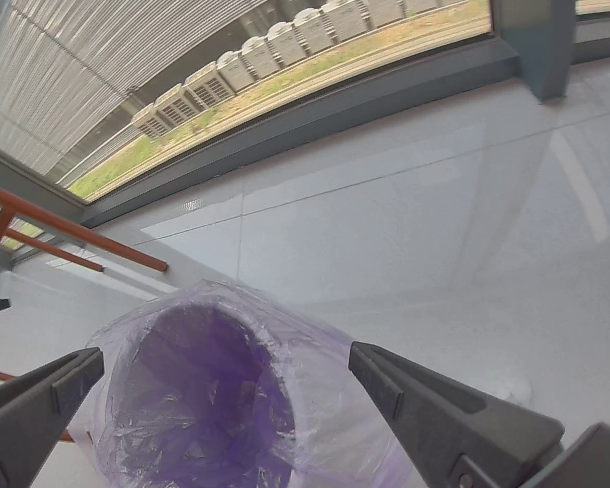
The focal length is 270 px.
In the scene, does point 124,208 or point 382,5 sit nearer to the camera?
point 382,5

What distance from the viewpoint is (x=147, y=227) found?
69.6cm

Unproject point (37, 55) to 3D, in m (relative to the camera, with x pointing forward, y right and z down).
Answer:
(0.312, -0.562, -0.420)

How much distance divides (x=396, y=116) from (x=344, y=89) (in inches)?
4.80

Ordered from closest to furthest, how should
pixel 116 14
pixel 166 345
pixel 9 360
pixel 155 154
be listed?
pixel 166 345, pixel 116 14, pixel 155 154, pixel 9 360

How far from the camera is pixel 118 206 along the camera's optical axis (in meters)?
0.743

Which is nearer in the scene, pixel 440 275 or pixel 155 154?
pixel 440 275

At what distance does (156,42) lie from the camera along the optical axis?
1.276ft

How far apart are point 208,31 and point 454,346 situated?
0.644 metres

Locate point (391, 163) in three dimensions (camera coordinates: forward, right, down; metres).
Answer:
(0.477, 0.159, -0.138)

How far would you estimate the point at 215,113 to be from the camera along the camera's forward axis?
573 millimetres

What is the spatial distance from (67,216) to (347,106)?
103.8 cm

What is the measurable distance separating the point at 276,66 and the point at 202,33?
0.165 metres

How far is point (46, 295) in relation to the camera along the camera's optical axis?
2.799 feet

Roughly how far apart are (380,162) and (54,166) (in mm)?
975

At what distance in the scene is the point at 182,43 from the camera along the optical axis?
1.322 feet

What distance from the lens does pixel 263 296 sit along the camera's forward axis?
1.561 feet

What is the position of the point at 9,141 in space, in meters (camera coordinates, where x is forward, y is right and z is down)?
(0.483, -0.924, -0.320)

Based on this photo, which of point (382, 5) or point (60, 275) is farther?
point (60, 275)

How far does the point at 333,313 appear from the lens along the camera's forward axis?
0.423 m

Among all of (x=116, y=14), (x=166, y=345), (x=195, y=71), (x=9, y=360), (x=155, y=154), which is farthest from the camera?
(x=9, y=360)

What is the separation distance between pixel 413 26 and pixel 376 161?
10.73 inches

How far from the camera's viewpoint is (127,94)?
480 mm
